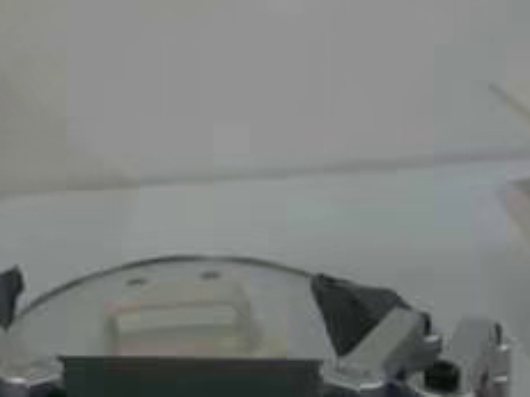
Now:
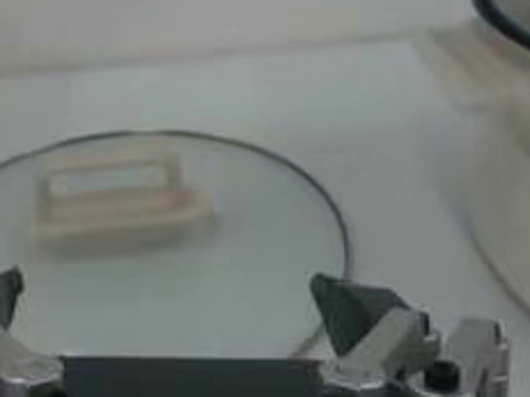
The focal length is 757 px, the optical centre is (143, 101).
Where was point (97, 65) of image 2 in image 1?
[155, 181]
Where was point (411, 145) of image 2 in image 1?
[487, 282]
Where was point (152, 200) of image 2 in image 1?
[222, 342]
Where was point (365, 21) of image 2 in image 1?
[429, 143]
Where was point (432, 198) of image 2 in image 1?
[514, 345]
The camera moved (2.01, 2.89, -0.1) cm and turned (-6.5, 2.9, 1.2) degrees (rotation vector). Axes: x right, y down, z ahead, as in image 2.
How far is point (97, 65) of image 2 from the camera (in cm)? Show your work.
Same point in image 1: (155, 181)
Lens distortion: small
With the camera's turn undone = (155, 181) rotated by (6.5, -2.9, -1.2) degrees = (117, 95)
Shift in y = 95 − 65 = 30 px
Pixels from centre = 95 − 101 = -6 px
Depth = (focal length × move down − pixels from centre × move ahead) / shift = (757 × 2.89 − (-6) × (-0.1)) / 30 = (2187.73 − 0.6) / 30 = 2187.13 / 30 = 72.9 cm
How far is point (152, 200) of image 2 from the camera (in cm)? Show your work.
Same point in image 1: (222, 342)
Lens distortion: small
With the camera's turn undone = (222, 342) rotated by (6.5, -2.9, -1.2) degrees = (186, 248)
Shift in y = 248 − 200 = 48 px
Pixels from centre = 248 − 101 = 147 px
Depth = (focal length × move down − pixels from centre × move ahead) / shift = (757 × 2.89 − 147 × (-0.1)) / 48 = (2187.73 − (-14.7)) / 48 = 2202.43 / 48 = 45.9 cm
